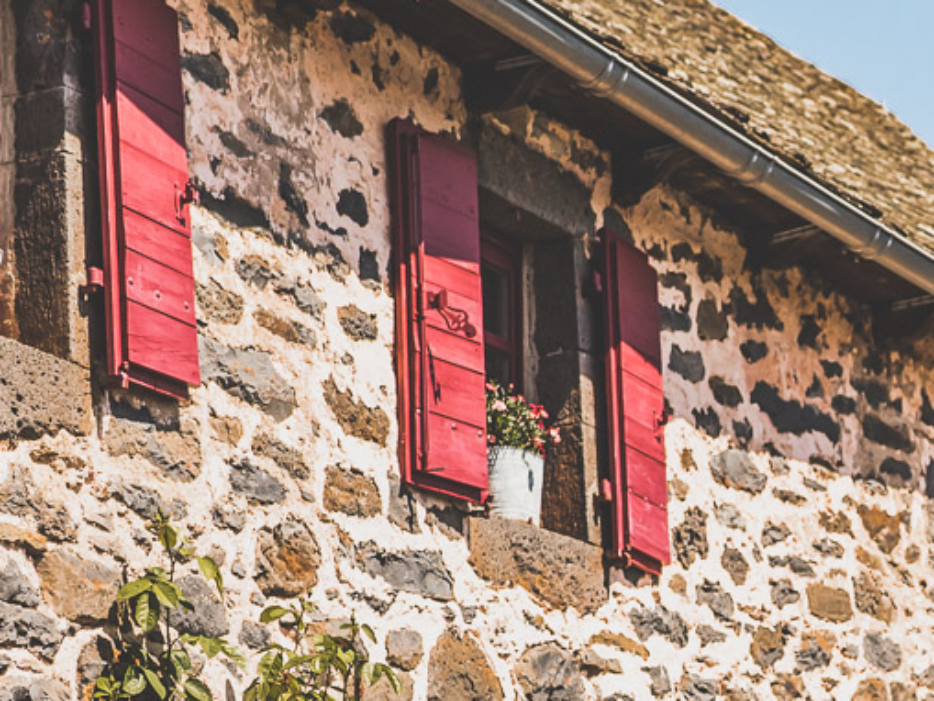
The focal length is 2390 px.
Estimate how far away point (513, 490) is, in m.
7.348
